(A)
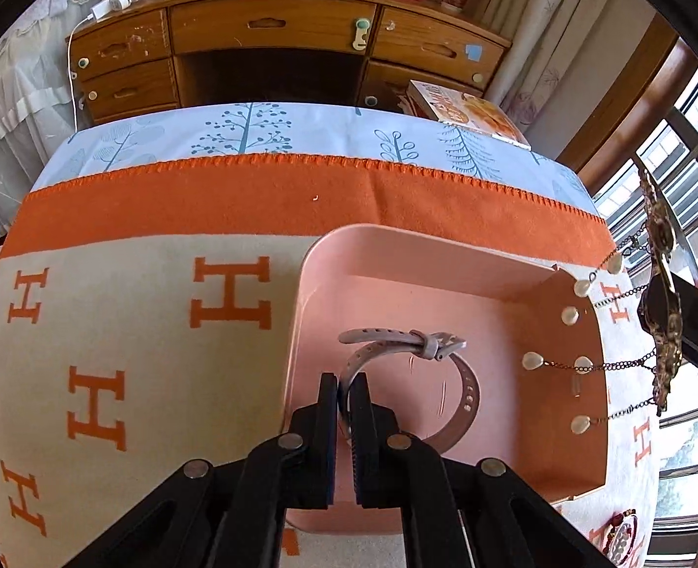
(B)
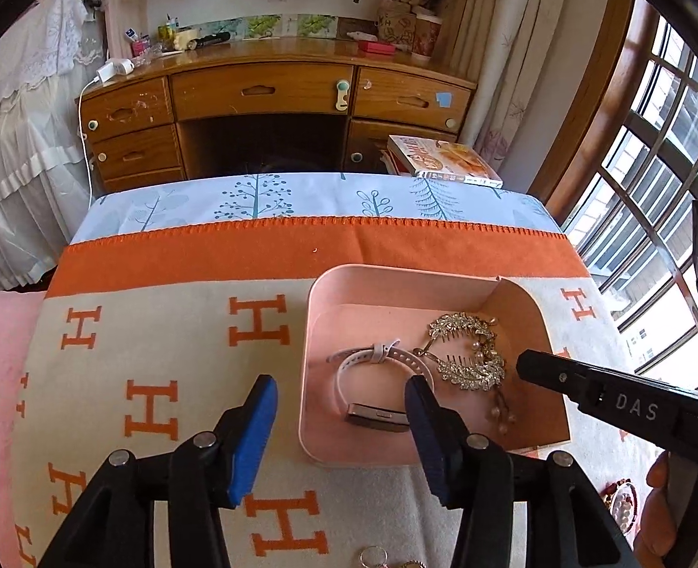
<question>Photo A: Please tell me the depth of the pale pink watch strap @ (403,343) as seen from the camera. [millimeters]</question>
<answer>Approximately 126 mm.</answer>
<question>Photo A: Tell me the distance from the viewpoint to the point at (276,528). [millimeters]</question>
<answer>Approximately 44 mm.</answer>
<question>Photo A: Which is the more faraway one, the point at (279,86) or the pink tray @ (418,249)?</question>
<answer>The point at (279,86).</answer>
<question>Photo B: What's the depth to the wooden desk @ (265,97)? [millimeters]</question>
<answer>Approximately 674 mm.</answer>
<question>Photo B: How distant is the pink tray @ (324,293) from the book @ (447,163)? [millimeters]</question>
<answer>Approximately 557 mm.</answer>
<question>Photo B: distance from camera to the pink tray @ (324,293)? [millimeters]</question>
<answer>Approximately 209 mm.</answer>
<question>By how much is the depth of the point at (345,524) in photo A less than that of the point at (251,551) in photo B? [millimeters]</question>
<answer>40 mm.</answer>
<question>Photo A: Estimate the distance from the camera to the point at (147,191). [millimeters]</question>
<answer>Approximately 178 mm.</answer>
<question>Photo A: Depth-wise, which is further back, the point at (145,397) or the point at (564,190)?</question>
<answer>The point at (564,190).</answer>
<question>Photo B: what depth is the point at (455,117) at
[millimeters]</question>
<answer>Approximately 758 mm.</answer>
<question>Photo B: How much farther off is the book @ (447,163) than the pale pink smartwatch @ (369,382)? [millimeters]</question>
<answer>Approximately 424 mm.</answer>
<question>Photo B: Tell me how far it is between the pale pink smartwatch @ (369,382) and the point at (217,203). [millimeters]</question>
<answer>Approximately 244 mm.</answer>
